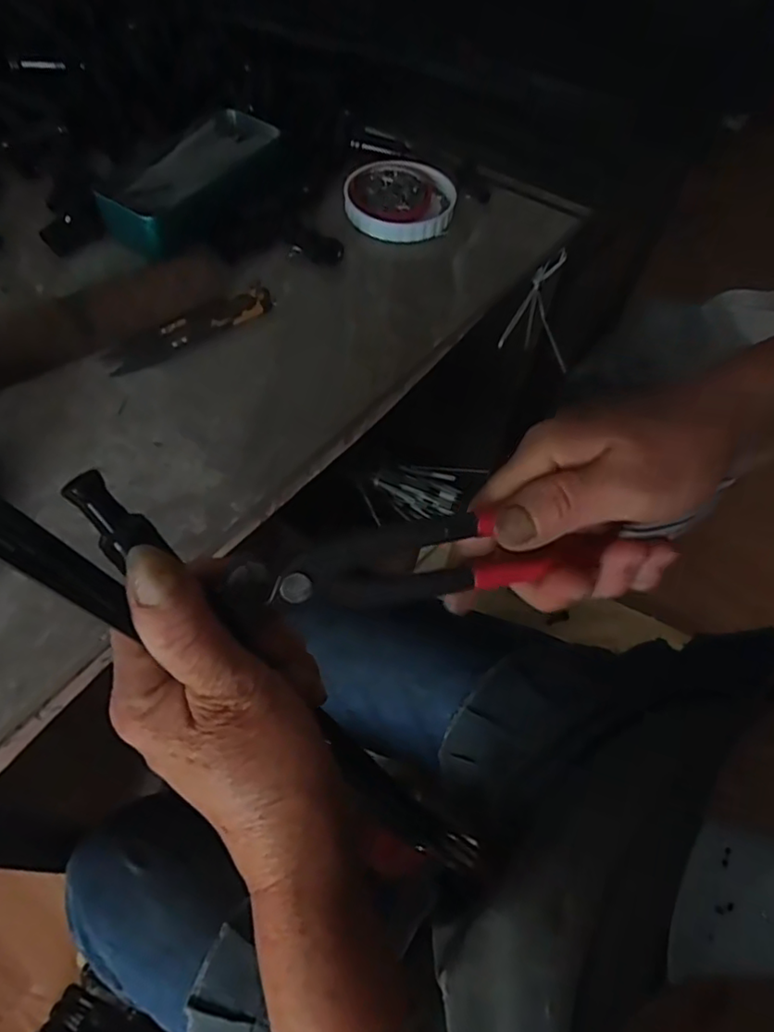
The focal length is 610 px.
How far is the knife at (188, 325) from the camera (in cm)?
41.5
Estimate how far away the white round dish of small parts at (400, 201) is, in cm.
49.6
